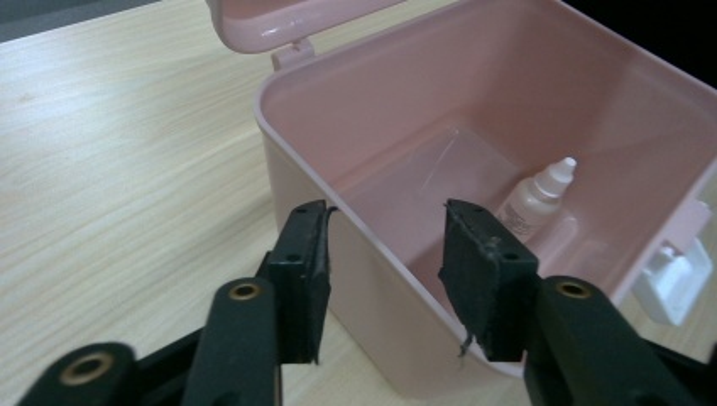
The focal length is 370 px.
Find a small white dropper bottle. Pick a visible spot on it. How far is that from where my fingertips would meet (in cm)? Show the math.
Where the fingertips would meet: pixel (389, 227), depth: about 11.4 cm
Small white dropper bottle: pixel (538, 198), depth: about 23.1 cm
Forward = object depth - fingertip depth = 23.1 - 11.4 = 11.7 cm
Right of the fingertips: about 10.4 cm
Down from the fingertips: about -1.0 cm
Distance = sqrt(forward^2 + right^2 + down^2) = sqrt(11.7^2 + 10.4^2 + (-1.0)^2) = 15.7 cm
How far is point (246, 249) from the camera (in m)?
0.252
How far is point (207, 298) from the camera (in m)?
0.230
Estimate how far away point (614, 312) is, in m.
0.061
